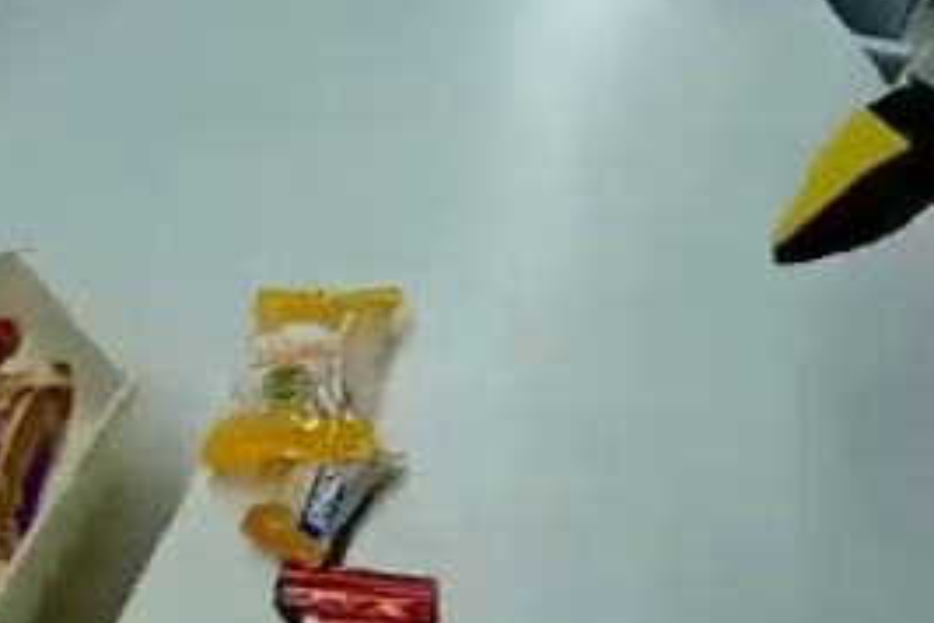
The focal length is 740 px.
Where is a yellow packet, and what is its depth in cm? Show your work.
Pixel: (306, 400)
Edge pixels: (242, 367), (377, 392)
Apparent size = √((377 - 242)² + (392 - 367)²) = 137 px
Actual size ≈ 4.0 cm
Depth = focal length × actual size / apparent size = 740 × 4.0 / 137 = 21.6 cm
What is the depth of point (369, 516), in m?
0.191
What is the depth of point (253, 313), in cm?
23.7
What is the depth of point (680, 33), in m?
0.414
